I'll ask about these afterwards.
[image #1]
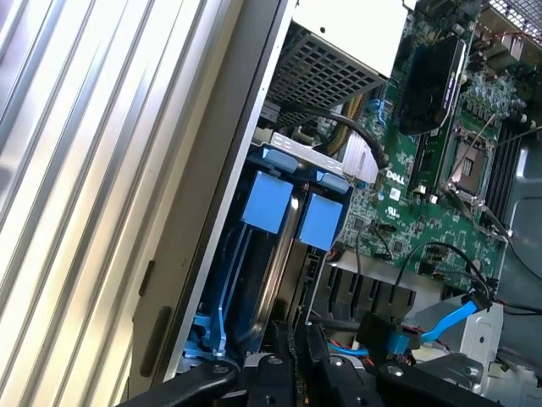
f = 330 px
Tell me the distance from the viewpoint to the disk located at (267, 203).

16.4 centimeters

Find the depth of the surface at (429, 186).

35.3 centimeters

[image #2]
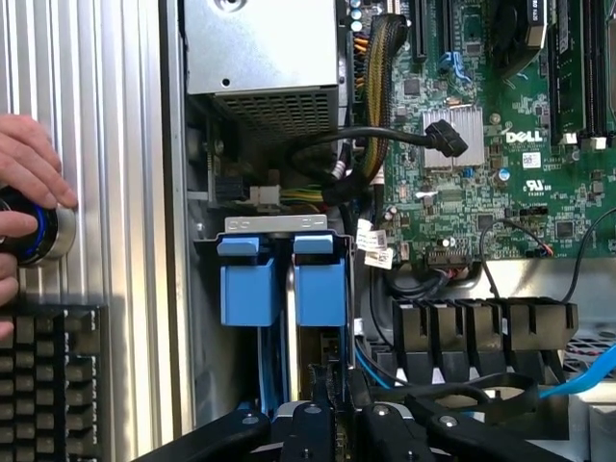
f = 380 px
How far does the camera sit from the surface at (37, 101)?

34.4 centimeters

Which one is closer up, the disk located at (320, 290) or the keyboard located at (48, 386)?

The disk

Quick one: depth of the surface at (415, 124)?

29.4 centimeters

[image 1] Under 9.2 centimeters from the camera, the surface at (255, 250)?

Nope

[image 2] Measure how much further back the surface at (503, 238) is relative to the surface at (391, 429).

19.4 centimeters

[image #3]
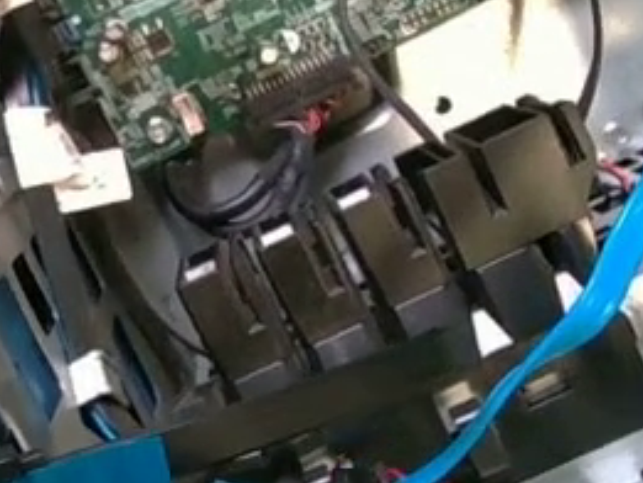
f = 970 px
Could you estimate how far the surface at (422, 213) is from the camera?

23.1 centimeters

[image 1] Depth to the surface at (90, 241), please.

27.8 centimeters

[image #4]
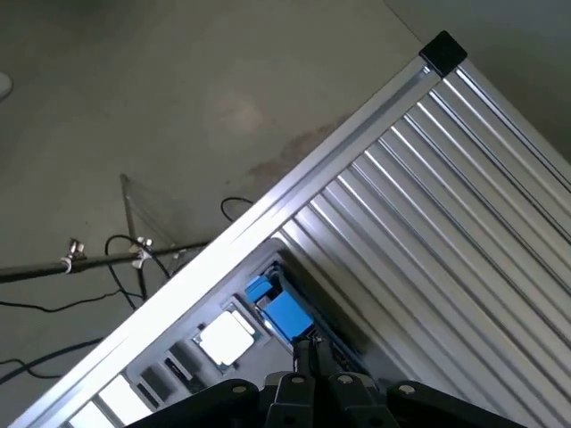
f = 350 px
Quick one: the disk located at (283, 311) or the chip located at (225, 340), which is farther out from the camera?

The chip

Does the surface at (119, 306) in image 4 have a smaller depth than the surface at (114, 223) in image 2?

Nope

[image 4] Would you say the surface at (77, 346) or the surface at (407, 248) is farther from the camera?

The surface at (77, 346)

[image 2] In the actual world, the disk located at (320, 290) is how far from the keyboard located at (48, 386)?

27.4 centimeters

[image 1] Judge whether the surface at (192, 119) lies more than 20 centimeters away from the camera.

Yep

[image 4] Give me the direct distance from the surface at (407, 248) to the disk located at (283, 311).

21.1 centimeters

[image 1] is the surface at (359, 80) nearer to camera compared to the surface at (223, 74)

Yep

